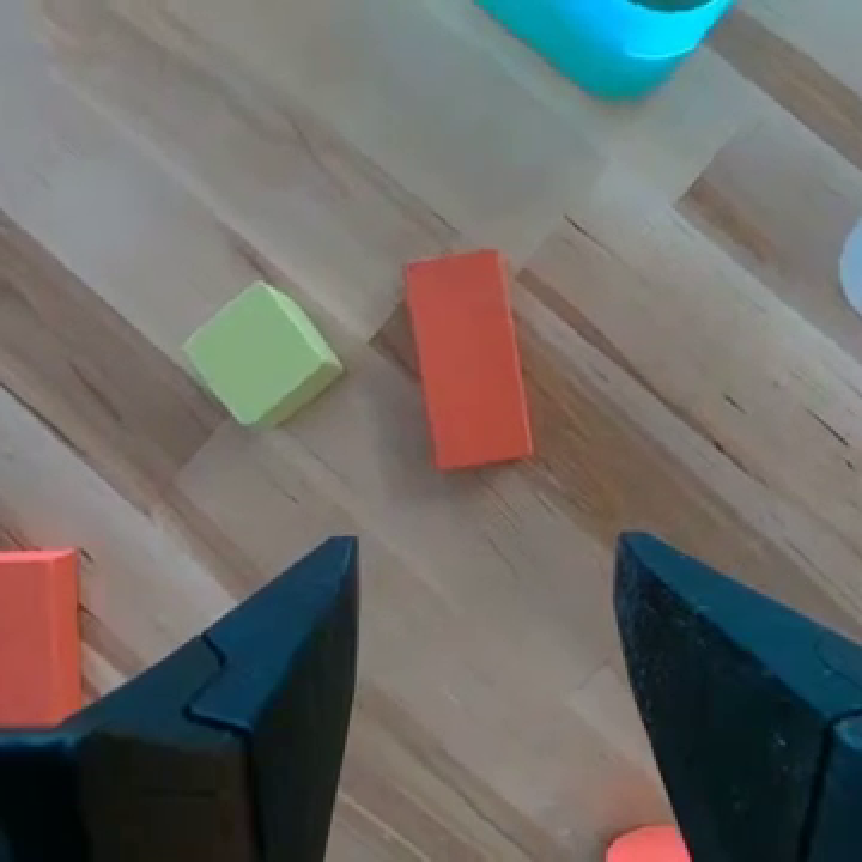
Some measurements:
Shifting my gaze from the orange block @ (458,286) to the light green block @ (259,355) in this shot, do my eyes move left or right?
left
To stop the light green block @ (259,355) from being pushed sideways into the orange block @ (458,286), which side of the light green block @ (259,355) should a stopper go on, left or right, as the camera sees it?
right
